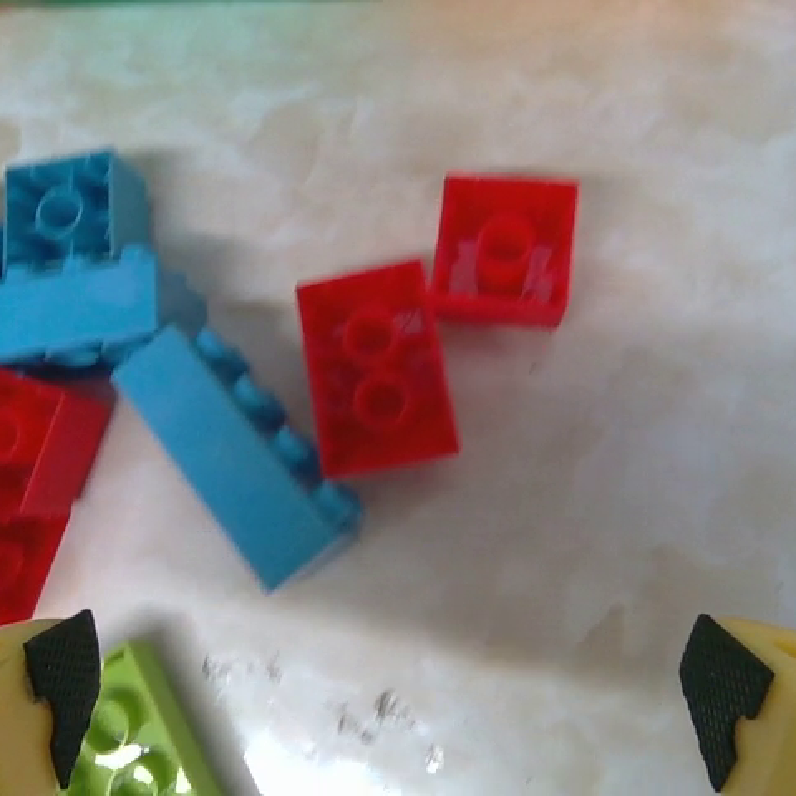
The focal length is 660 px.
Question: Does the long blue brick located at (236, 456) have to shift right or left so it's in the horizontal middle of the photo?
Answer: right

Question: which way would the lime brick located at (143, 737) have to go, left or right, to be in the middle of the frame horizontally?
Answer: right

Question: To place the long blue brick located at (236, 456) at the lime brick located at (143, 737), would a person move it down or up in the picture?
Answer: down

